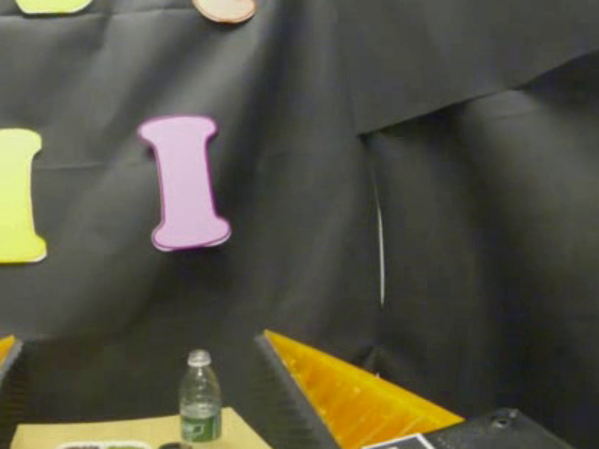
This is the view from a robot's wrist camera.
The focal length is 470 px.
Query: What is the distance between the spot at pixel (18, 316) and the spot at pixel (51, 156), measured point to point? Measure in mm.
Result: About 366 mm.
Query: Which object, the spot at pixel (204, 378) or the spot at pixel (18, 316), has more distance to the camera?
Result: The spot at pixel (18, 316).
Query: 2000 mm — is the spot at pixel (256, 81) closer than that to the camera? Write 1 for yes and 0 for no.
Result: 1
Query: Give me the depth of the spot at pixel (235, 178). Measure in mm.
Result: About 961 mm.
